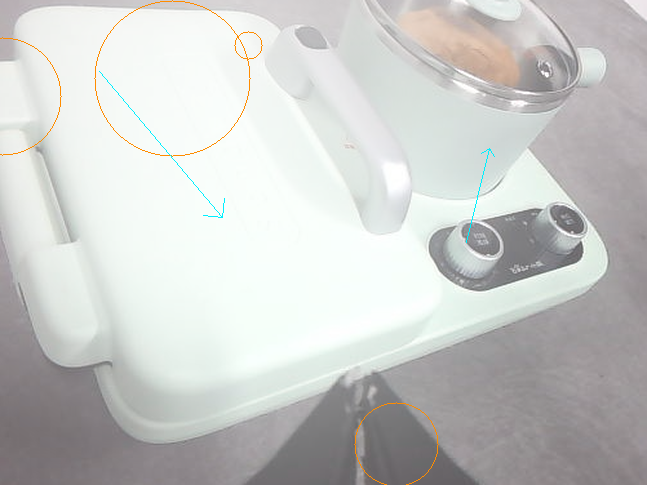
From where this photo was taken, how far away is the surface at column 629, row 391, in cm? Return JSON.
{"value_cm": 41.6}
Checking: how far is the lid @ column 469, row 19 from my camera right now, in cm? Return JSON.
{"value_cm": 37.1}
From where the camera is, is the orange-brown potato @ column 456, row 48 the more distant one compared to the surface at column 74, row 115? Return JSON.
{"value": true}
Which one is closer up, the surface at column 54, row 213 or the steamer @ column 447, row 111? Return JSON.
{"value": "surface at column 54, row 213"}
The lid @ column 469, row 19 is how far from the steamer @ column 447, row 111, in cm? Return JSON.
{"value_cm": 7.1}
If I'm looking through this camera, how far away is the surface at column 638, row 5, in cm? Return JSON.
{"value_cm": 120.8}
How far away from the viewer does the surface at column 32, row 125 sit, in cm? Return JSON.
{"value_cm": 30.7}
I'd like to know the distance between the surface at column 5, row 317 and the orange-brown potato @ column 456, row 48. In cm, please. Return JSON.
{"value_cm": 30.7}
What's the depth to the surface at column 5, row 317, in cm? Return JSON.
{"value_cm": 32.1}
